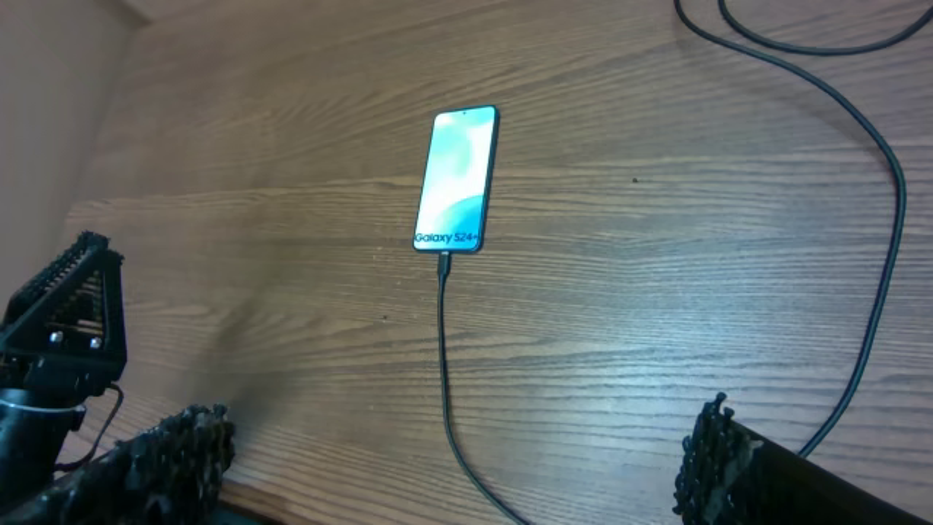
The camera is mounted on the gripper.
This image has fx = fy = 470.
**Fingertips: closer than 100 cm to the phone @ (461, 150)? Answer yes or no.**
Yes

